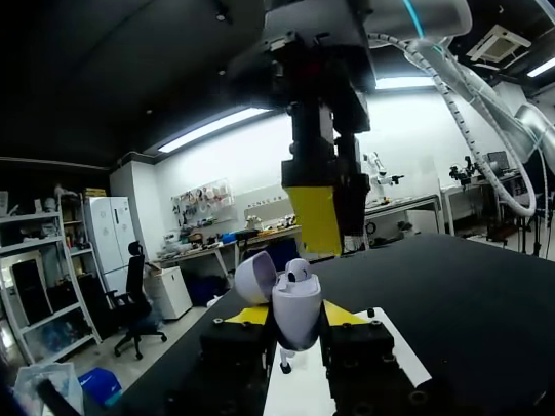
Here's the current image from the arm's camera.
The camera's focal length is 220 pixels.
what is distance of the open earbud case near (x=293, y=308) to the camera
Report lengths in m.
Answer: 0.09 meters
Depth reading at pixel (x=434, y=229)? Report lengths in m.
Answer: 2.46 meters
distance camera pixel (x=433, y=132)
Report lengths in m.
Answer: 2.59 meters
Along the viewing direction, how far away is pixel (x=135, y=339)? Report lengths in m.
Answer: 1.52 meters
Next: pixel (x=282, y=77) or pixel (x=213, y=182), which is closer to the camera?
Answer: pixel (x=282, y=77)
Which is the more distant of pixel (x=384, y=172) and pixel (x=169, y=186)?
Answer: pixel (x=169, y=186)
